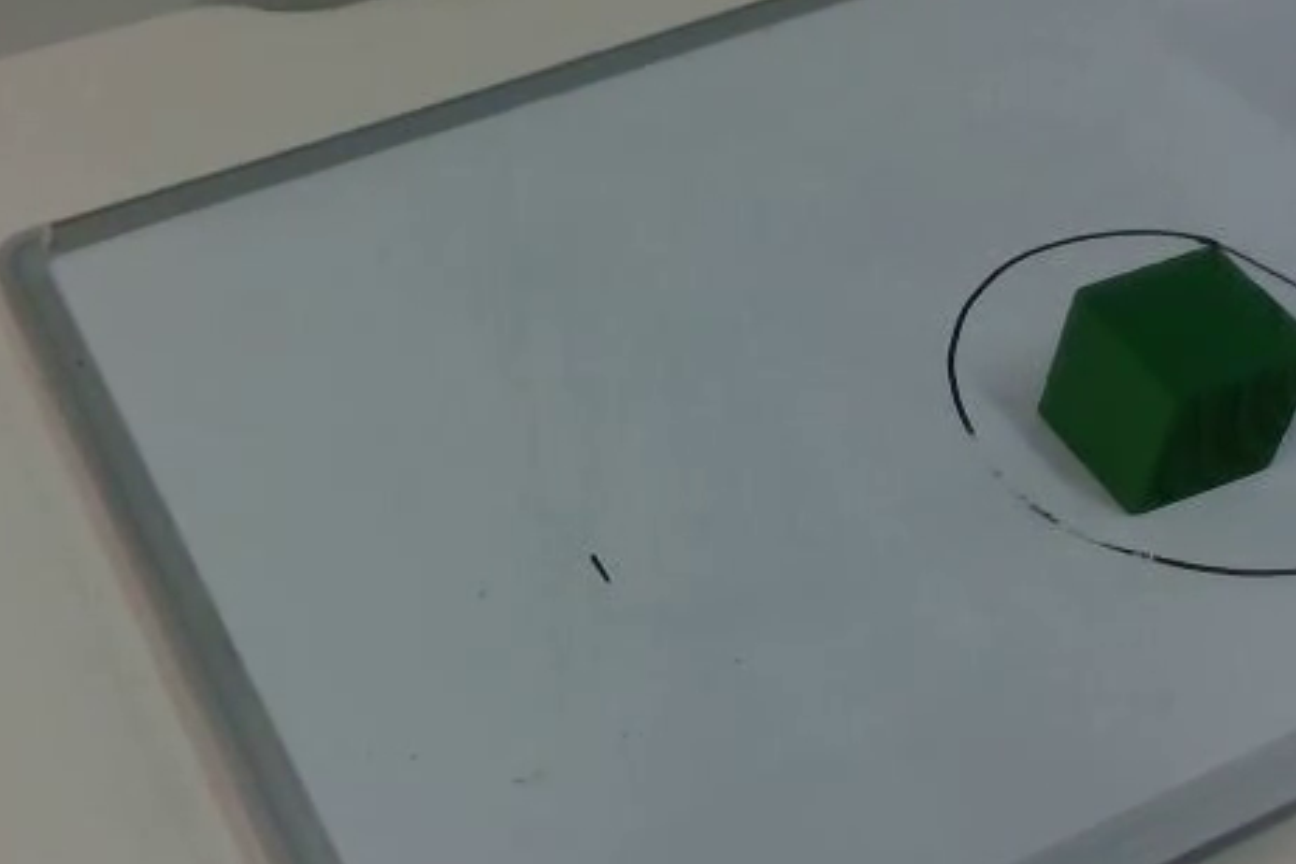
<question>If the frame stays fixed, which way must the picture move to put the green cube seen at x=1179, y=377 in the centre, right or left?</question>
<answer>Left</answer>
<question>Taking max over x of the image's centre point and the green cube seen at x=1179, y=377, which would be picked, the centre or the object?</question>
<answer>The object</answer>
